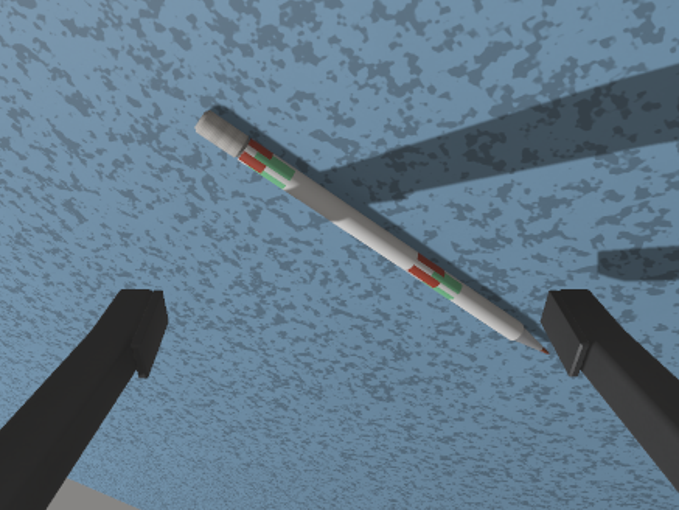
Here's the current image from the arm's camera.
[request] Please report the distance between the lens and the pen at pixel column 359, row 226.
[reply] 0.162 meters
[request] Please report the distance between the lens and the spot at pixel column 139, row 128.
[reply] 0.162 meters
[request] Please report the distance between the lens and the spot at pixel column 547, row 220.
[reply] 0.149 meters
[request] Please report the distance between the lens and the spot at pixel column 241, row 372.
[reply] 0.290 meters
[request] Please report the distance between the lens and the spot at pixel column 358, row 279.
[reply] 0.194 meters
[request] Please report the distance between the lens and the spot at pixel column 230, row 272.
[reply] 0.213 meters
